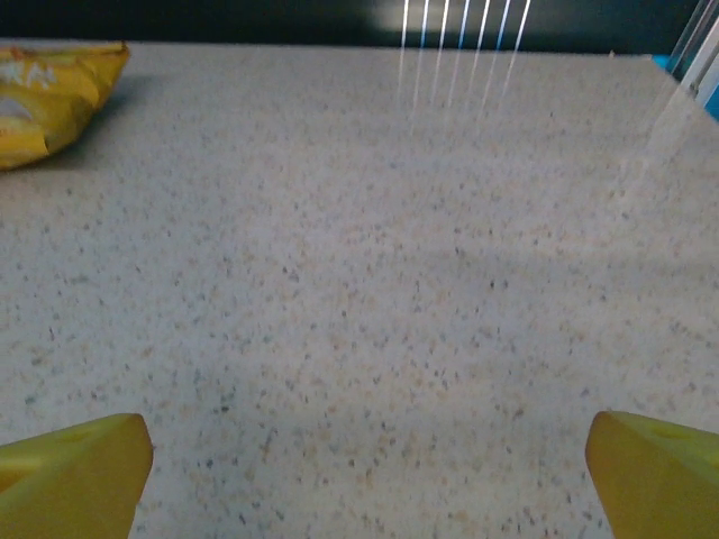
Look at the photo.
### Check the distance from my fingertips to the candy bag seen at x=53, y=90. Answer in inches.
11.6 inches

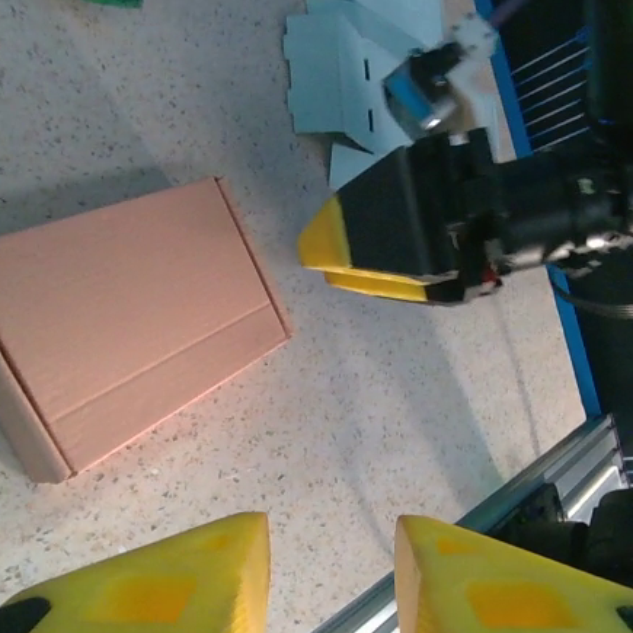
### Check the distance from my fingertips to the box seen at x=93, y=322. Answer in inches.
7.6 inches

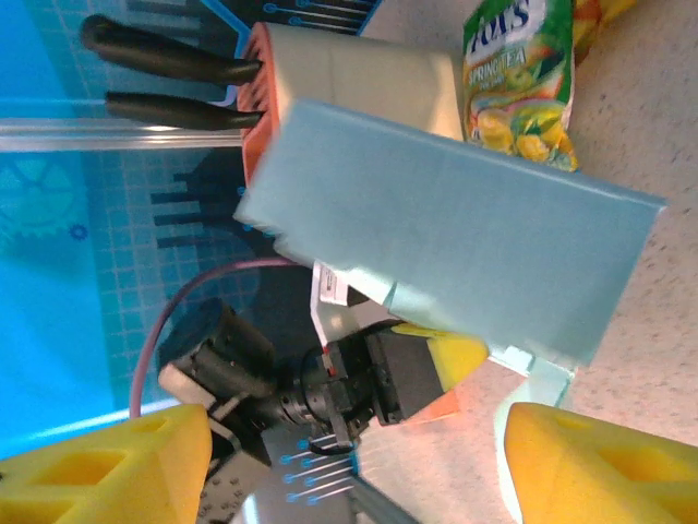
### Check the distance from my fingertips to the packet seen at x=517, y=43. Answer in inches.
12.1 inches

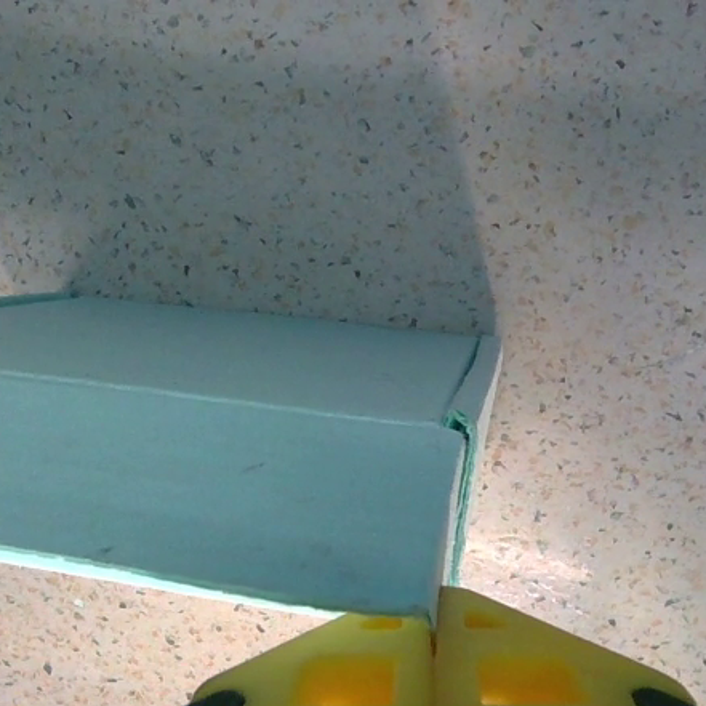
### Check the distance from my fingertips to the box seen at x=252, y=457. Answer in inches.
1.5 inches

